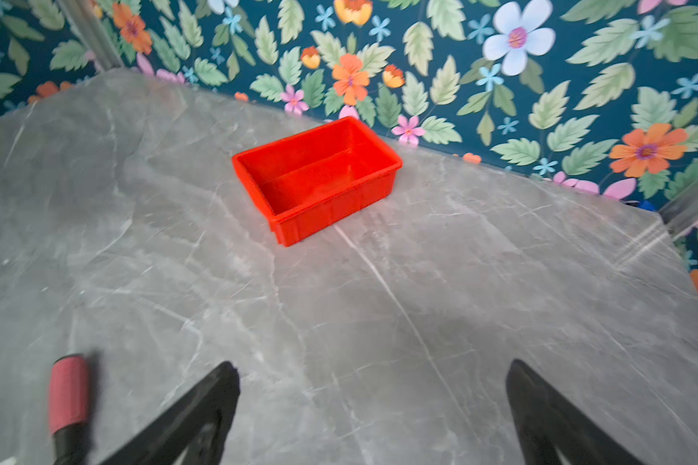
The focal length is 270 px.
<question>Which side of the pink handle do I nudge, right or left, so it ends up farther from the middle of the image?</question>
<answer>right</answer>
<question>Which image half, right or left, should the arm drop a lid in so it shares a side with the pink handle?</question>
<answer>left</answer>
